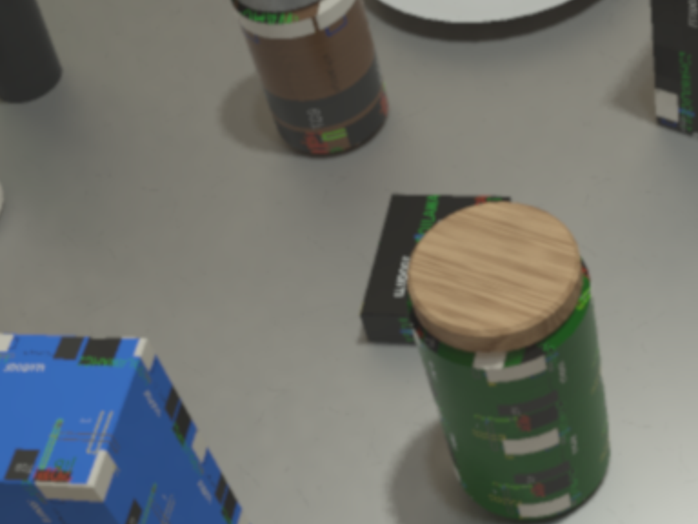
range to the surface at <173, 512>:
58.8 cm.
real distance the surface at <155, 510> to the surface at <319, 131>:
32.6 cm.
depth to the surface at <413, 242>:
75.2 cm.
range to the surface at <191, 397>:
74.9 cm.
